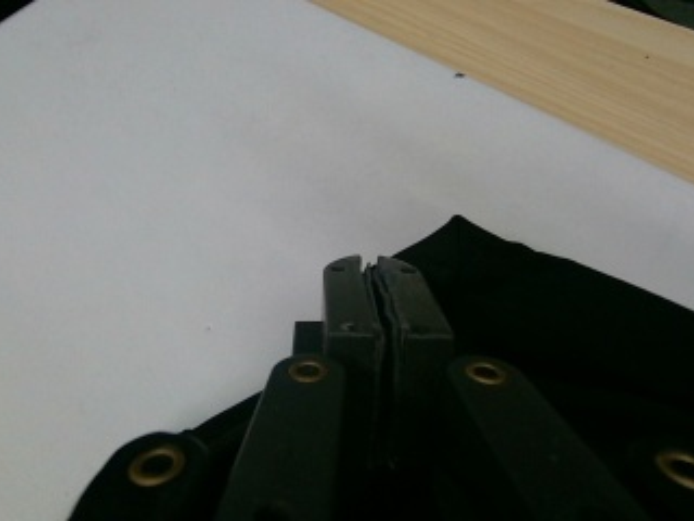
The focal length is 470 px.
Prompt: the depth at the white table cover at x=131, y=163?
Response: 17.1 cm

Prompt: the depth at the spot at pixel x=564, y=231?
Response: 14.3 cm

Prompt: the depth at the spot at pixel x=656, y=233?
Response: 14.0 cm

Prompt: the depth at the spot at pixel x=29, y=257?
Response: 15.5 cm

